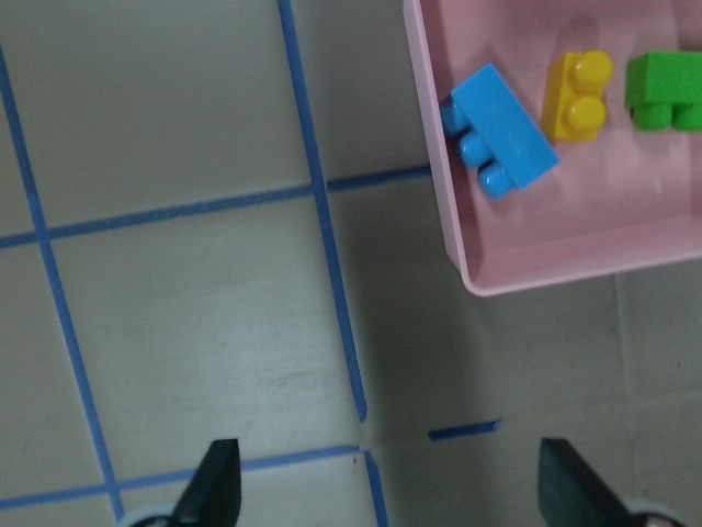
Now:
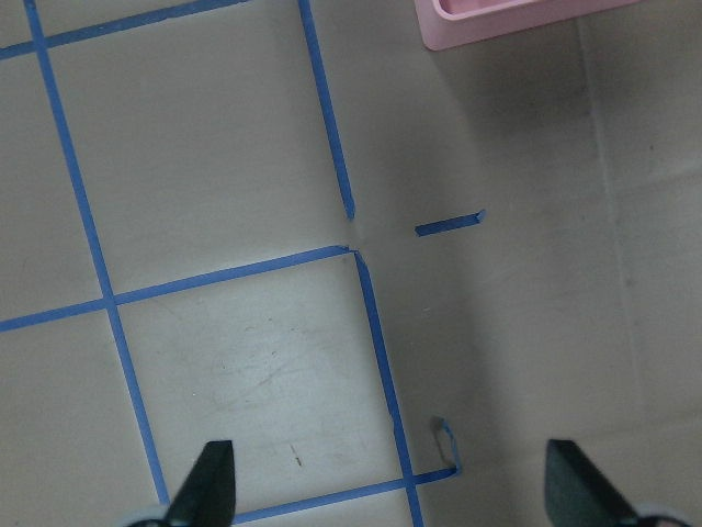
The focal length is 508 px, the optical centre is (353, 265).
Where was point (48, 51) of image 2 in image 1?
[51, 242]
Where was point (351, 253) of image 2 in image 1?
[361, 453]
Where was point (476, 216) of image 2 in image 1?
[492, 425]
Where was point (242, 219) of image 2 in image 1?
[250, 417]
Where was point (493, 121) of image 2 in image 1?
[515, 331]
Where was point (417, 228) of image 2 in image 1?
[430, 433]
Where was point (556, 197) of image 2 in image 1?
[576, 408]
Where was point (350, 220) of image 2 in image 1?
[362, 423]
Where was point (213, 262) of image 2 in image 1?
hidden
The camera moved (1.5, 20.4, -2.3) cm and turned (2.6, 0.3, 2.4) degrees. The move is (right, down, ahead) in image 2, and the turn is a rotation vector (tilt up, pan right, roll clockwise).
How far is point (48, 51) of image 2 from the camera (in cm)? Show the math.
Match in image 1: (51, 242)
Lens distortion: small
With the camera's turn undone = (51, 242) rotated by (-2.6, -0.3, -2.4) degrees = (47, 278)
Shift in y = 278 - 51 = 227 px
Pixels from centre = 278 - 265 = 13 px
Depth = (focal length * move down - pixels from centre * move ahead) / shift = (508 * 20.4 - 13 * (-2.3)) / 227 = (10363.2 - (-29.9)) / 227 = 10393.1 / 227 = 45.8 cm
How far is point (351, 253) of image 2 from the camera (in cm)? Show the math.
Match in image 1: (361, 453)
Lens distortion: small
With the camera's turn undone = (361, 453) rotated by (-2.6, -0.3, -2.4) degrees = (367, 479)
Shift in y = 479 - 253 = 226 px
Pixels from centre = 479 - 265 = 214 px
Depth = (focal length * move down - pixels from centre * move ahead) / shift = (508 * 20.4 - 214 * (-2.3)) / 226 = (10363.2 - (-492.2)) / 226 = 10855.4 / 226 = 48.0 cm
